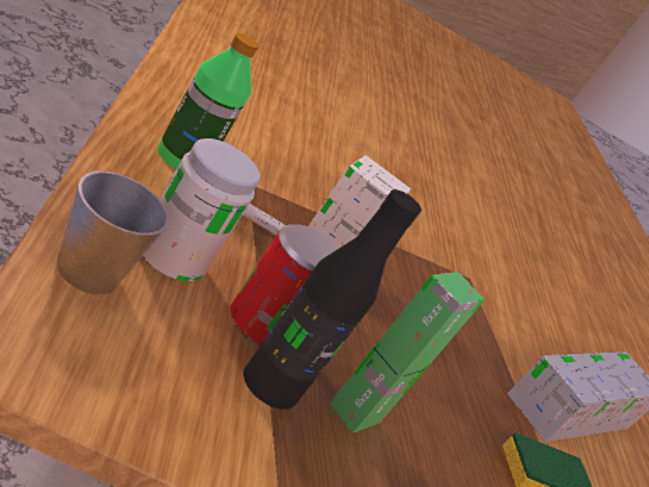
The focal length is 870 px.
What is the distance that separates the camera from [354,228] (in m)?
1.03

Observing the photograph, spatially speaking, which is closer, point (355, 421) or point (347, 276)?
point (347, 276)

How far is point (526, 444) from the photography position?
949 mm

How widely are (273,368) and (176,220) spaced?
0.568 ft

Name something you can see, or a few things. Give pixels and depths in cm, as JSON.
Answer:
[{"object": "bottle", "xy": [210, 101], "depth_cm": 100.5}, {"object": "box", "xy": [406, 350], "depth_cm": 79.9}]

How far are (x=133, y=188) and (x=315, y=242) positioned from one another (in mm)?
183

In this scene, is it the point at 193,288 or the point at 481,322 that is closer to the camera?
the point at 193,288

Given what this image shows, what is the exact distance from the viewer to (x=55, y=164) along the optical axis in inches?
80.68

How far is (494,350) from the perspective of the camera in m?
1.13

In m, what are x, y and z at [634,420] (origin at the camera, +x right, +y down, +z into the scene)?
(0.391, 0.224, 1.146)

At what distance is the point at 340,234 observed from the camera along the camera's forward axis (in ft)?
3.42

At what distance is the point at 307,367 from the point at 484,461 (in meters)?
0.26

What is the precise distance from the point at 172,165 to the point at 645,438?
2.296 ft

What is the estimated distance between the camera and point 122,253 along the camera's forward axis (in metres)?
0.76

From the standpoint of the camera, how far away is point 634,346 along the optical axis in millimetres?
1391

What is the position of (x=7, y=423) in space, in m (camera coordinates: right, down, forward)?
(-0.240, 0.136, 0.647)

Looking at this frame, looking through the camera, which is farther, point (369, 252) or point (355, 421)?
point (355, 421)

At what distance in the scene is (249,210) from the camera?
1.04 m
